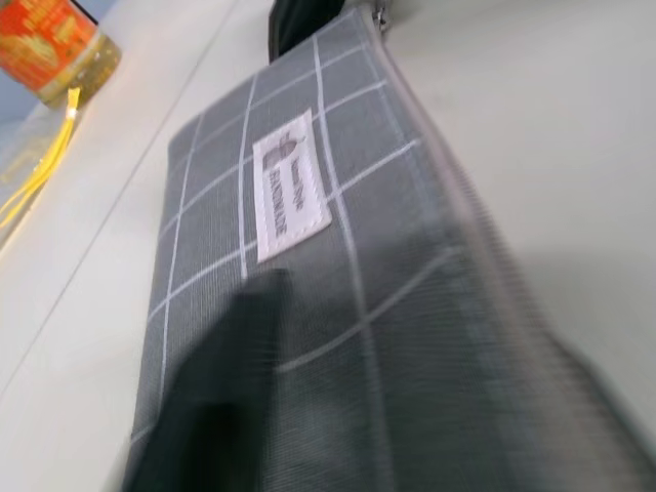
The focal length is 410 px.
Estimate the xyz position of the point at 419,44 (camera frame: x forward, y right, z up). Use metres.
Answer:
(0.167, 0.038, 0.085)

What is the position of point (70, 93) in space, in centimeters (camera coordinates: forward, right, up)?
(40.7, -26.1, 15.8)

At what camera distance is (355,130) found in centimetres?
13.0

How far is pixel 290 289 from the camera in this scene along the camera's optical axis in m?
0.11

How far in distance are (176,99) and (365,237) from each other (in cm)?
24.7

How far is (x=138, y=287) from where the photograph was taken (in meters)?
0.19

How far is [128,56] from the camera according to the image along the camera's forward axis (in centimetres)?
43.8

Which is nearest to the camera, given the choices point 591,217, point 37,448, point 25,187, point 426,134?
point 591,217

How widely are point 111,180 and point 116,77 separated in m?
0.21

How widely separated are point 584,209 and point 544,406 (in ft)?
0.18

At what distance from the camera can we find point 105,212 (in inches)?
10.09

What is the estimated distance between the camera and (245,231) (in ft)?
0.43

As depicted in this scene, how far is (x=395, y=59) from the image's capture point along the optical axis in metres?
0.17

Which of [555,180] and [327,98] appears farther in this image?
[327,98]

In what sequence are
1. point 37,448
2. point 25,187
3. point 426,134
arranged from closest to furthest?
1. point 426,134
2. point 37,448
3. point 25,187

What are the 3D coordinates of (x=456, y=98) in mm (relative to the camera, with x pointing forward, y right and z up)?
(138, 44, 51)

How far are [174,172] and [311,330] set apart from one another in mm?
121

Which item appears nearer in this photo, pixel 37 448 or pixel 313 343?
pixel 313 343

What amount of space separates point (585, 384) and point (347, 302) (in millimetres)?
50

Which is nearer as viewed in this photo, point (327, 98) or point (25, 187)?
point (327, 98)

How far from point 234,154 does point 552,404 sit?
0.14m

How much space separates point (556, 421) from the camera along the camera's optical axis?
6.4cm

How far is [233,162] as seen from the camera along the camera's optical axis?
0.16 metres
